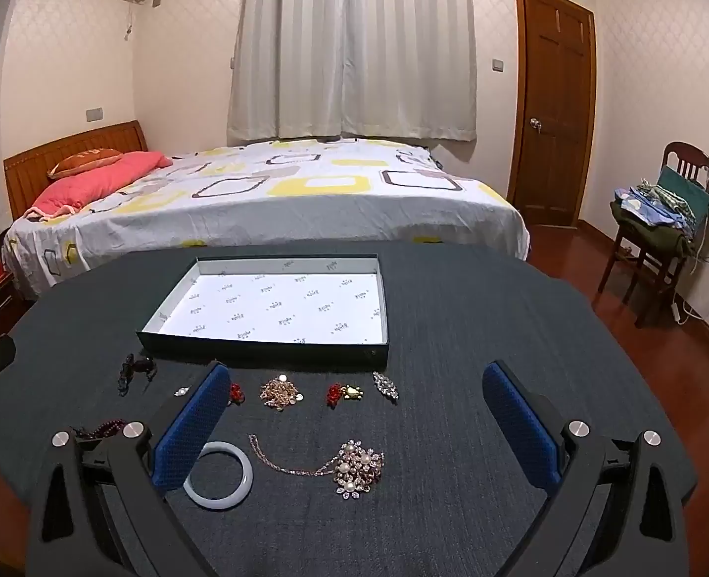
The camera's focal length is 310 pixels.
(1) Using depth, how far is the point at [555, 192] from the point at [352, 91]? Report lengths in metres.
Solution: Approx. 1.77 m
(2) How far is the point at [361, 449] to the point at [138, 324]? Report lengths in metres.
Solution: Approx. 0.40 m
(3) Please estimate how far the point at [472, 49] lies from the point at [506, 376]. Report lengths in metres.
Solution: Approx. 2.23 m
(4) Which is nearer in depth, the point at [472, 49] or the point at [361, 449]?
Solution: The point at [361, 449]
